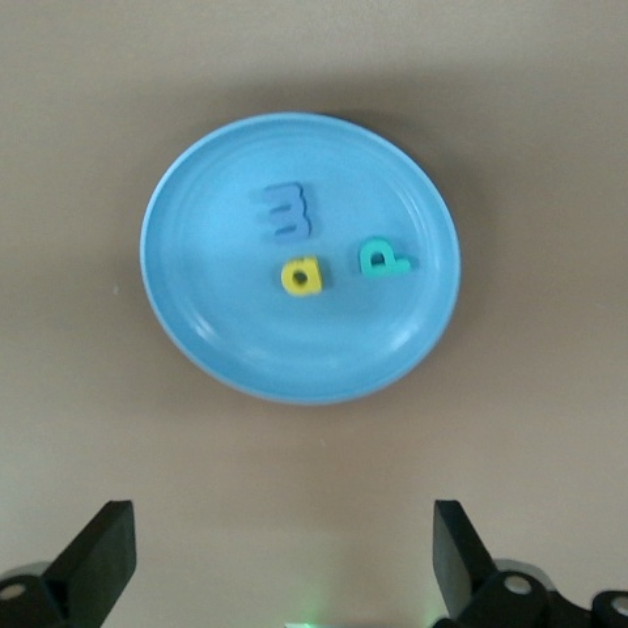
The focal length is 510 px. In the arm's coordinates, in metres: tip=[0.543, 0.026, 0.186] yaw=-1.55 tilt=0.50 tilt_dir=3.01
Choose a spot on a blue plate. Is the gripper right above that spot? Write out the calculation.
Blue plate: at (278, 189)
Spot straight below the gripper: (324, 253)
Error right in the picture ≈ -0.026 m
Error up in the picture ≈ 0.043 m
Picture right, in the arm's axes = (cos(yaw), sin(yaw)) = (cos(-1.55), sin(-1.55)) = (0.021, -1.000)
Picture up, in the arm's axes = (-sin(yaw), cos(yaw)) = (1.000, 0.021)
Move = error right × picture right + error up × picture up = -0.026 × (0.021, -1.000) + 0.043 × (1.000, 0.021) = (0.042, 0.027) m
Goal = tip + move = (0.543, 0.026) + (0.042, 0.027) = (0.585, 0.053) m
Length of the move = √(0.042² + 0.027²) = 0.050 m
Lined up (within 0.02 m)? 0.050 ≥ 0.02, so no
